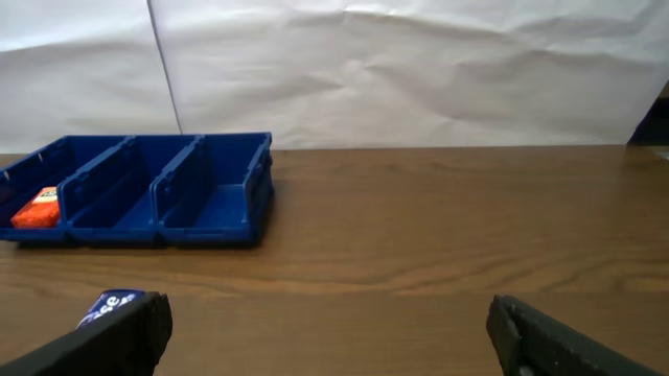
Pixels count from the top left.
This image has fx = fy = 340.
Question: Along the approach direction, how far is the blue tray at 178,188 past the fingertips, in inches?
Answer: 10.4in

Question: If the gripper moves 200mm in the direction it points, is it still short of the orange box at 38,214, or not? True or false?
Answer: true

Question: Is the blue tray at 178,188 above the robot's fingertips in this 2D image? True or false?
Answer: true

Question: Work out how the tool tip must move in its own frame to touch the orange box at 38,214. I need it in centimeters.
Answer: left 32.7cm, then down 12.5cm, then forward 23.5cm

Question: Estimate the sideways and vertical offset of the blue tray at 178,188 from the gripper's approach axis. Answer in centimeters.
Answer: left 17.9cm, then down 10.5cm

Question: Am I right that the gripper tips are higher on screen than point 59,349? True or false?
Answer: true

